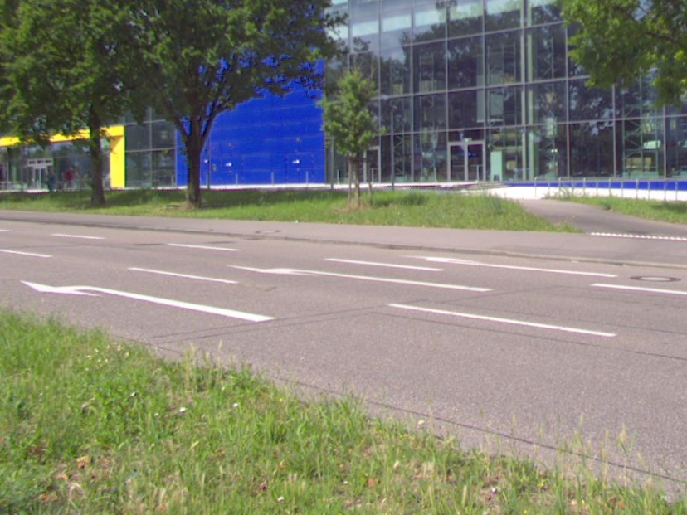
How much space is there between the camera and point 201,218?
1241 inches

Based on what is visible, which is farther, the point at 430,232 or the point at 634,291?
the point at 430,232

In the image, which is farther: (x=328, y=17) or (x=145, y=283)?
(x=328, y=17)

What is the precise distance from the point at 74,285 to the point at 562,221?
1480cm

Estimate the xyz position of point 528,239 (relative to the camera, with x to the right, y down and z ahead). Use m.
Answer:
(4.39, -0.39, 19.25)

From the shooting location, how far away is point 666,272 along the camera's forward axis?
13.8 m

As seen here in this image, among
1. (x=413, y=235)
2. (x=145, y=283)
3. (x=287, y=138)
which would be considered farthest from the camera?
(x=287, y=138)

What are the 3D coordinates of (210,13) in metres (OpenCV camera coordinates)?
(-5.82, -10.44, 36.69)

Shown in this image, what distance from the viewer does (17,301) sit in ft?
33.5

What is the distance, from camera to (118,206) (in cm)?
4376

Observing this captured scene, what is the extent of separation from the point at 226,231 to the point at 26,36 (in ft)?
61.7

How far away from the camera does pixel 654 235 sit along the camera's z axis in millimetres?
19127

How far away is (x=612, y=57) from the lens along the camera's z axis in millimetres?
24522

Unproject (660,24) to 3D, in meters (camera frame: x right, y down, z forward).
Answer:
(9.85, -6.99, 24.22)

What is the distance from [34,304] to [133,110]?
3072 centimetres

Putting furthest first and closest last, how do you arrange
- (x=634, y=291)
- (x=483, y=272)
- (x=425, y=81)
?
(x=425, y=81) → (x=483, y=272) → (x=634, y=291)

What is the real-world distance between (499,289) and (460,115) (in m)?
51.7

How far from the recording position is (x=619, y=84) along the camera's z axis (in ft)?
85.1

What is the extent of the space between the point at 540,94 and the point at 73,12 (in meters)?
31.3

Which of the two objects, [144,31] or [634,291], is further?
[144,31]

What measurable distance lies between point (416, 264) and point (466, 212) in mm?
11717

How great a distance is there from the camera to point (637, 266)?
14710 millimetres

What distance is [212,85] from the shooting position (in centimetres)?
3392
